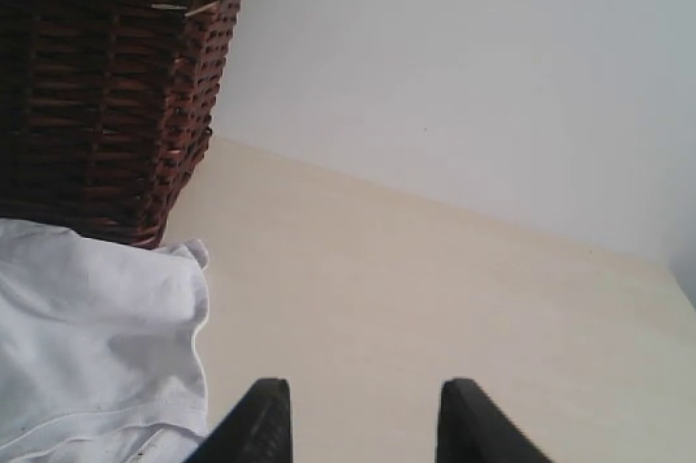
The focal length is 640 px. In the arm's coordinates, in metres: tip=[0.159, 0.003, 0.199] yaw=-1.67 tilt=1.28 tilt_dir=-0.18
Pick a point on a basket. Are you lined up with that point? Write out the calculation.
Basket: pixel (80, 90)
Going straight down, the gripper lands: below the image
Gap right in the image ≈ -0.150 m
Gap up in the image ≈ 0.309 m
Image right, in the arm's axes = (cos(yaw), sin(yaw)) = (cos(-1.67), sin(-1.67)) = (-0.099, -0.995)
Image up, in the arm's axes = (-sin(yaw), cos(yaw)) = (0.995, -0.099)
Move = gap right · image right + gap up · image up = -0.150 · (-0.099, -0.995) + 0.309 · (0.995, -0.099) = (0.322, 0.119) m
New position = tip + move = (0.159, 0.003) + (0.322, 0.119) = (0.481, 0.122) m
Distance to move = √(0.322² + 0.119²) = 0.343 m
Lined up (within 0.02 m)? 0.343 ≥ 0.02, so no
